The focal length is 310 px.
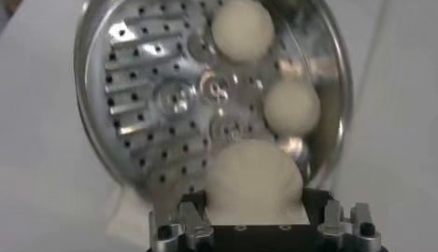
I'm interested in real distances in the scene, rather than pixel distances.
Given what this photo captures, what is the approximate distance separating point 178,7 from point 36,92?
0.233 m

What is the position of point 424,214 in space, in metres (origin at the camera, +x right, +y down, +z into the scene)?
(0.303, 0.130, 0.429)

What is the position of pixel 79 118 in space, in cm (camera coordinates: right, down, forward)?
(-19.8, -1.1, 45.0)

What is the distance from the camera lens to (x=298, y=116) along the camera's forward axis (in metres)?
0.372

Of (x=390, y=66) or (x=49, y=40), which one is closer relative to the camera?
(x=49, y=40)

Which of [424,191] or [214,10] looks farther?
[424,191]

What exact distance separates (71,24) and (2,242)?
305 mm

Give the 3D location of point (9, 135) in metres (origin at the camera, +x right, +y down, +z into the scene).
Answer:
(-0.273, 0.013, 0.419)

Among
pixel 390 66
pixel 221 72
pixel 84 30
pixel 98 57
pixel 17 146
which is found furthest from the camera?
pixel 390 66

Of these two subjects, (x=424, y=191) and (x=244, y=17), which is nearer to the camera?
(x=244, y=17)

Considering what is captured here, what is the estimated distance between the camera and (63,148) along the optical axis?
44.0cm

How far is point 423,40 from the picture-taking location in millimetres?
569

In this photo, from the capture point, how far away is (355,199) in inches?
21.53

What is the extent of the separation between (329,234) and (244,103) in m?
0.252

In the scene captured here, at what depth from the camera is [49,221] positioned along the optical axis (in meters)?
0.423

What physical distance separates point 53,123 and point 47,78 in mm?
65

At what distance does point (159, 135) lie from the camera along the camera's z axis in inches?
13.50

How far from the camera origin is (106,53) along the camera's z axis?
326 millimetres

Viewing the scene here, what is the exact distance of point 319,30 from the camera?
37.6 cm

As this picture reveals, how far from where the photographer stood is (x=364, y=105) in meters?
0.631

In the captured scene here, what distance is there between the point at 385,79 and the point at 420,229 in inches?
12.51

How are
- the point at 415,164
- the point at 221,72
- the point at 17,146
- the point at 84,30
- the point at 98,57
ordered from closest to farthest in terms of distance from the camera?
the point at 84,30 < the point at 98,57 < the point at 221,72 < the point at 17,146 < the point at 415,164

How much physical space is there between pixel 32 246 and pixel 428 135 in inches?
23.92
